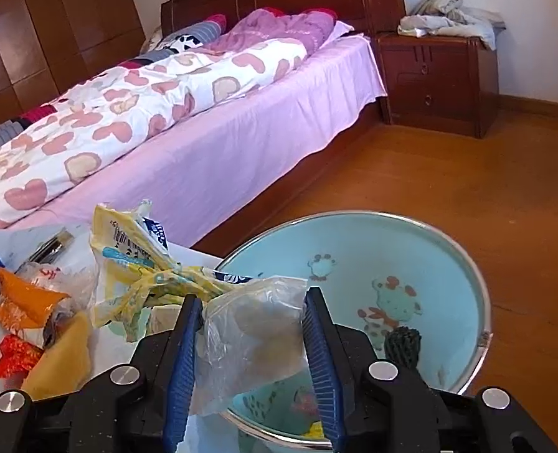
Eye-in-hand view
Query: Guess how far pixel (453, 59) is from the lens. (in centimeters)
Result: The camera is 143.3 centimeters from pixel (453, 59).
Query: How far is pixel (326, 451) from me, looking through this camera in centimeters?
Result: Pixel (326, 451) sits about 18.4 centimeters away.
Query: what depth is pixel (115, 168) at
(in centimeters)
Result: 100.7 centimeters, roughly.
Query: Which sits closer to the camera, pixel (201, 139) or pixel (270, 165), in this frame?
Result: Pixel (201, 139) is closer.
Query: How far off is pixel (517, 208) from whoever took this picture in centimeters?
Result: Roughly 114.8 centimeters.
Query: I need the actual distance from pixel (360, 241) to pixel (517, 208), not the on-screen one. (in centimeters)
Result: Somewhere around 109.3 centimeters.
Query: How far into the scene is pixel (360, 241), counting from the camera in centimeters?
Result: The camera is 35.6 centimeters from pixel (360, 241).
